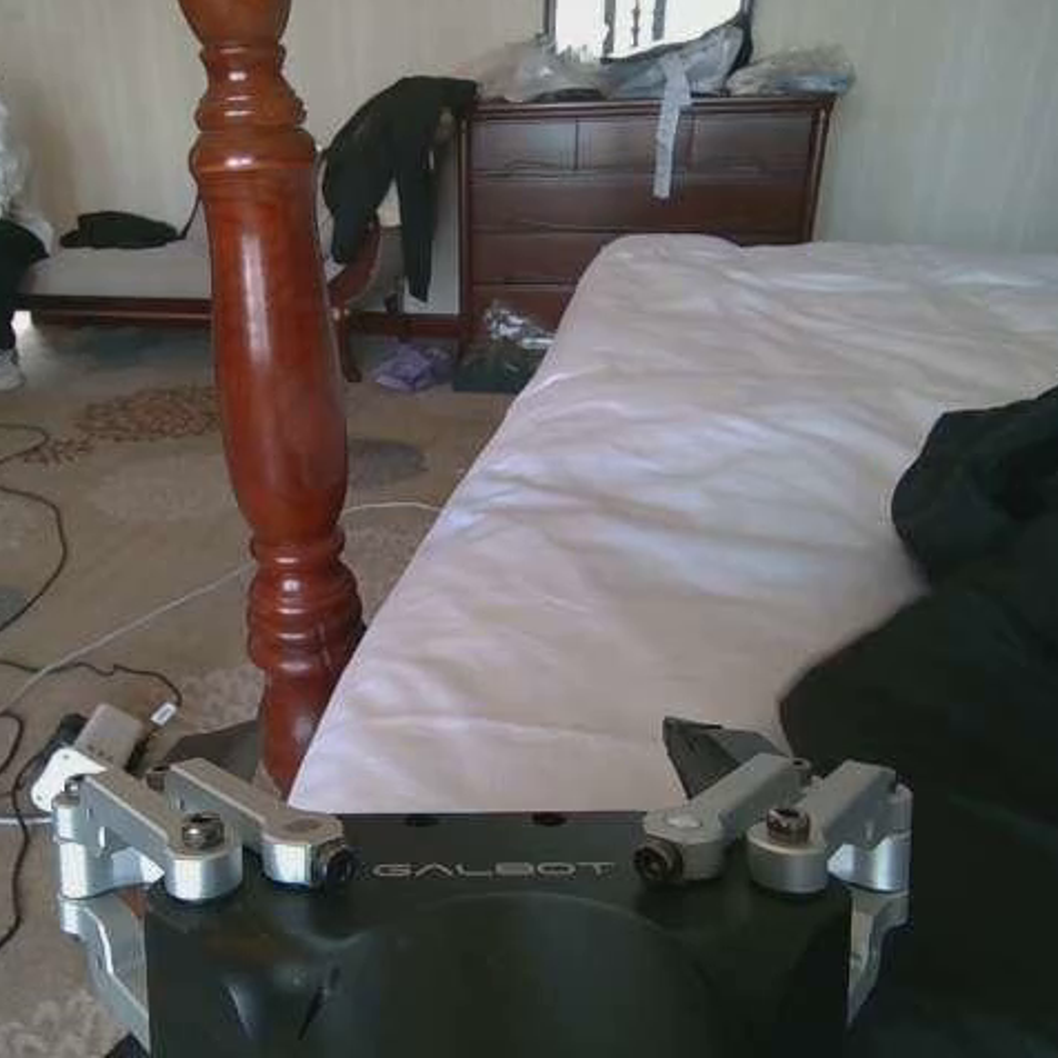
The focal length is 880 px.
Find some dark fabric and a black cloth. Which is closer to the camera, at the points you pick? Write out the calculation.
Dark fabric: pixel (112, 230), depth ≈ 370.3 cm
Black cloth: pixel (383, 145), depth ≈ 269.4 cm
Comparison: 269.4 < 370.3
Answer: black cloth
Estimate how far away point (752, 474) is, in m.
0.578
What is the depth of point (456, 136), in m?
2.962
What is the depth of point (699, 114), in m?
2.735
